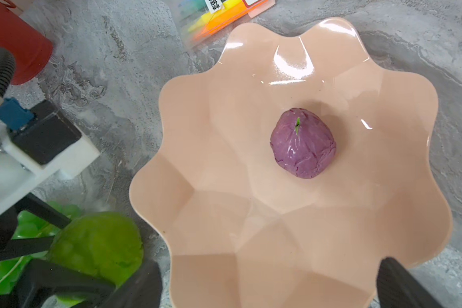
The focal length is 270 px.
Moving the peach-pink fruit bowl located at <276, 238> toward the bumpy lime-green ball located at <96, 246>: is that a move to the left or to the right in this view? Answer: left
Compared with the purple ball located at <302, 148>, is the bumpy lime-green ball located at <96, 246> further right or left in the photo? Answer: left
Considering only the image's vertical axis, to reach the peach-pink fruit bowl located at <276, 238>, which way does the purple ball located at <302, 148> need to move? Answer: down
